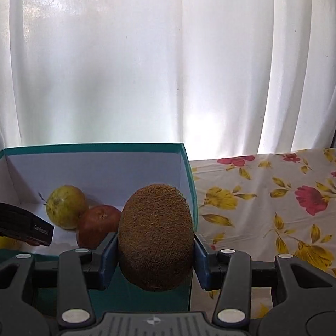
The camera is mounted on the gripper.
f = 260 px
The length of the brown kiwi located at column 156, row 237 is what? Roughly is fine.
Answer: ~5 cm
Please tell me whether the brown kiwi located at column 156, row 237 or the floral tablecloth located at column 309, row 214 is farther from the camera.
Answer: the floral tablecloth
Looking at the picture, what's the actual width of the brown kiwi located at column 156, row 237? Roughly is fine.
Answer: ~3 cm
What's the distance between the brown kiwi located at column 156, row 237 and the floral tablecloth located at column 309, row 214? Roughly is fine.
Answer: ~38 cm
